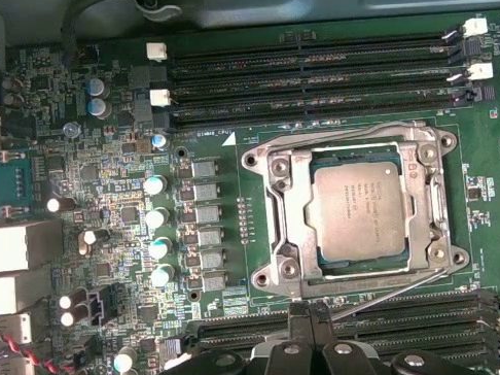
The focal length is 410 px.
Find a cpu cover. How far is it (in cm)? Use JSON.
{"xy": [437, 203], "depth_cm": 18.8}
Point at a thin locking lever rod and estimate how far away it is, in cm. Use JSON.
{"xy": [390, 296], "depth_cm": 19.0}
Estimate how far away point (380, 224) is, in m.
0.184
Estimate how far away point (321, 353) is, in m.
0.110
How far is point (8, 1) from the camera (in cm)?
14.7
